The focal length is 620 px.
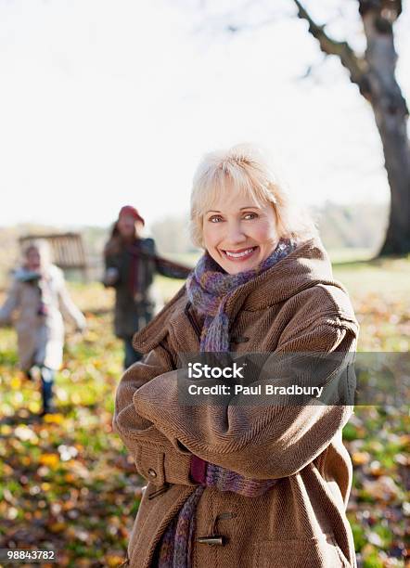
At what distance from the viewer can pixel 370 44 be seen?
1430 centimetres

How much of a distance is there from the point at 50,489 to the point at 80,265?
11.1 m

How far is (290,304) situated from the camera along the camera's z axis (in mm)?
1810

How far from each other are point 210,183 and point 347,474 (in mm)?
1030

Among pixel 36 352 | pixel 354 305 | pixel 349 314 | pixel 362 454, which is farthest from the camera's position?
pixel 354 305

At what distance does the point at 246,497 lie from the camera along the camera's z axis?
1.84 m

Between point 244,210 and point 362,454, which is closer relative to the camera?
point 244,210

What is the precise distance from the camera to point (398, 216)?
1672cm

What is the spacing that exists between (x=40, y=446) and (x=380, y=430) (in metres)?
3.02

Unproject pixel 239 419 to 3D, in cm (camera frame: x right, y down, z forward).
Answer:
(9, 36, 167)

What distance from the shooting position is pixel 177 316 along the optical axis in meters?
2.10

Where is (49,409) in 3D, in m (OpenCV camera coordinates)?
(-1.57, 1.27, 6.30)

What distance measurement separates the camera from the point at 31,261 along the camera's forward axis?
7035mm

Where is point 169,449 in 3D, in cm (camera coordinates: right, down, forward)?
(-11, 51, 192)

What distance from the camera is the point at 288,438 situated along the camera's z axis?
1643 millimetres

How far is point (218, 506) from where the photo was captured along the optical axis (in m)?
1.86

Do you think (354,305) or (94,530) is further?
(354,305)

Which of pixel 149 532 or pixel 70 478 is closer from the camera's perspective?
pixel 149 532

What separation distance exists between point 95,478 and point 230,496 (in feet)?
10.8

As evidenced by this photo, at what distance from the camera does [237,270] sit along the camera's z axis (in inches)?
77.4

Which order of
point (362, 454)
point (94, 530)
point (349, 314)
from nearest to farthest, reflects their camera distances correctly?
point (349, 314), point (94, 530), point (362, 454)

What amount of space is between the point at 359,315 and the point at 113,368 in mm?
4050

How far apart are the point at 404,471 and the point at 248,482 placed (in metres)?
3.49
